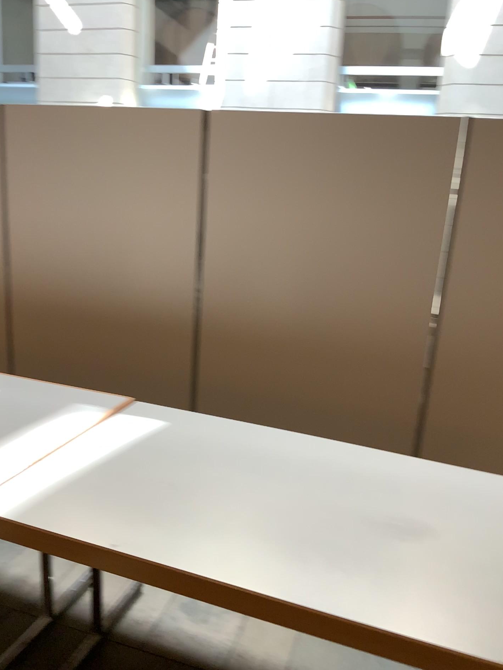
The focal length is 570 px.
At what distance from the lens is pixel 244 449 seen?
1880 mm

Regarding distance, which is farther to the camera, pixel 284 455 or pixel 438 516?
pixel 284 455

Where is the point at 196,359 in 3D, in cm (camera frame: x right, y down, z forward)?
(-30, 14, 313)

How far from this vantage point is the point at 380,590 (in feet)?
4.07

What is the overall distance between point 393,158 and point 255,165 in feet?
2.19

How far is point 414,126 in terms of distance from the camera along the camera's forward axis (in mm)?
2536

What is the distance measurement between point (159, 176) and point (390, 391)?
1629 mm

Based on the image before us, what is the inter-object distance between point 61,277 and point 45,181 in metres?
0.54

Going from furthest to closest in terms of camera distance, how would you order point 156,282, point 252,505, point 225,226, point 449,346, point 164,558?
point 156,282, point 225,226, point 449,346, point 252,505, point 164,558

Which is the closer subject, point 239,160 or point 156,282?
point 239,160

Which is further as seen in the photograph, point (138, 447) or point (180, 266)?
point (180, 266)

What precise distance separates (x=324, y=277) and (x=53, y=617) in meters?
1.88

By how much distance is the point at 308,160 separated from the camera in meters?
2.71

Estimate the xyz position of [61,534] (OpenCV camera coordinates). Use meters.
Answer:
(-0.46, 0.49, 1.38)

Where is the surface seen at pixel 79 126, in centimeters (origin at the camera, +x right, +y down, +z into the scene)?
(-93, -113, 304)

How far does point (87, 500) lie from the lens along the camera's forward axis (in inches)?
59.8

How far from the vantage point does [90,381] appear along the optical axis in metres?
3.36

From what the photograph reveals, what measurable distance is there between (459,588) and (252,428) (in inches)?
37.0

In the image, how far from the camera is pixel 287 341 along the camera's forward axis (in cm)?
295

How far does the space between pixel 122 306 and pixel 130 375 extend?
1.34ft

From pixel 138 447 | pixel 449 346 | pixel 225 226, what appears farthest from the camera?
pixel 225 226

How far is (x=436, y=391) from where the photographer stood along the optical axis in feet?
9.11

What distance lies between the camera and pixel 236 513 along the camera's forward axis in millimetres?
1502
